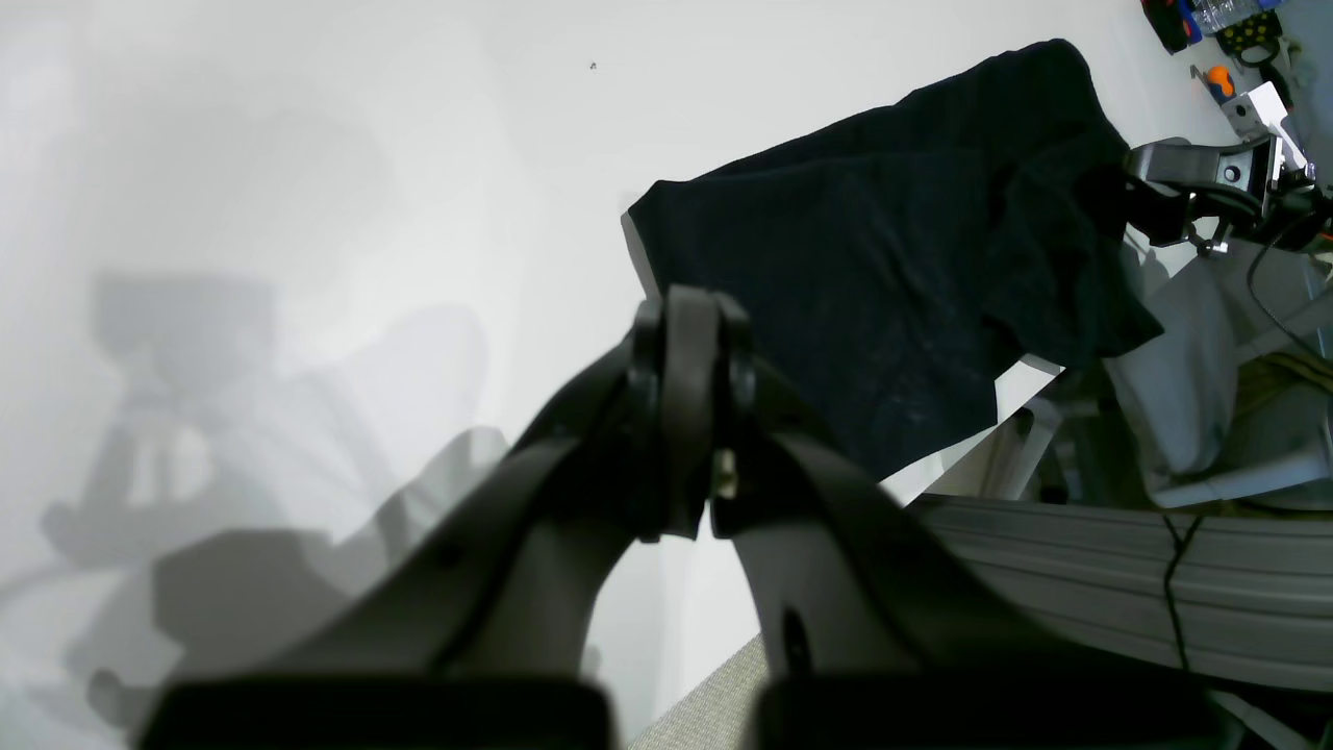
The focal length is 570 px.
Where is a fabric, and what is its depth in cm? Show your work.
Location: (904, 238)
Endpoints: (853, 115), (971, 434)
Apparent span = √((971 - 853)² + (434 - 115)²) = 340 px
Actual span ≈ 23.2 cm
Depth = focal length × actual span / apparent span = 570 × 23.2 / 340 = 38.9 cm
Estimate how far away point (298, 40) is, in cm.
23.3
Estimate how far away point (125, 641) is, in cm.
19.2
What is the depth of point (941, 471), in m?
0.39
